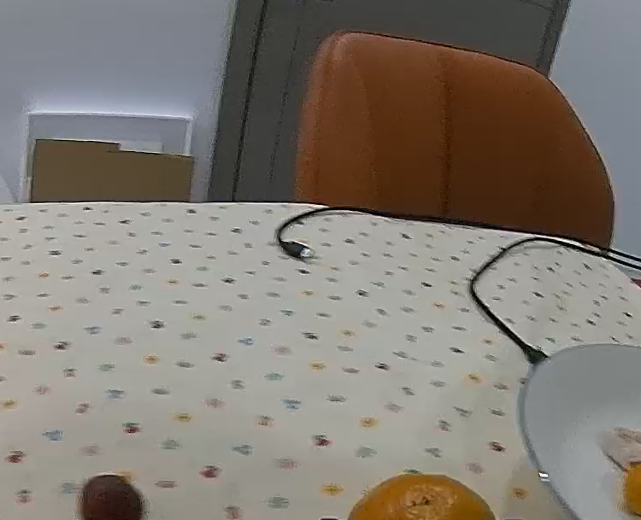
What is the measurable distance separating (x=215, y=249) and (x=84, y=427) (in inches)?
8.28

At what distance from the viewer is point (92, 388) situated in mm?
300

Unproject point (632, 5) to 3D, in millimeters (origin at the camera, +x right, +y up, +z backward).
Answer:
(728, 669, -1358)

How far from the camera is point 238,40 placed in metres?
1.60

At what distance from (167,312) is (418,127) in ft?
1.43

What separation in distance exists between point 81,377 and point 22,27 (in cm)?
153.1

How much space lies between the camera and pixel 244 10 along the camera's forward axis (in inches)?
61.75

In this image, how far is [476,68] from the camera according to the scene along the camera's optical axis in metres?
0.77

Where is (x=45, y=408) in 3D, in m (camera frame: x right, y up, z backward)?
(-0.134, -0.065, -0.281)

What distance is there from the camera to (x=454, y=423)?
0.31 meters

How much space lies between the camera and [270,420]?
0.971 feet

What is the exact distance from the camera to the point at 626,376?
0.33 meters

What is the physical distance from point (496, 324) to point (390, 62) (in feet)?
1.26

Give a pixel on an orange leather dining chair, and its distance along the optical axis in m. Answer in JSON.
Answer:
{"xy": [449, 139], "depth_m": 0.755}

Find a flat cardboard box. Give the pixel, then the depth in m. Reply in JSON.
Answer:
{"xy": [112, 169], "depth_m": 1.624}

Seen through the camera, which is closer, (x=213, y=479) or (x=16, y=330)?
(x=213, y=479)

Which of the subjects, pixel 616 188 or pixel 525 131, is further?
pixel 616 188

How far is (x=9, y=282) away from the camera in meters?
0.38

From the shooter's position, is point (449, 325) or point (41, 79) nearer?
point (449, 325)
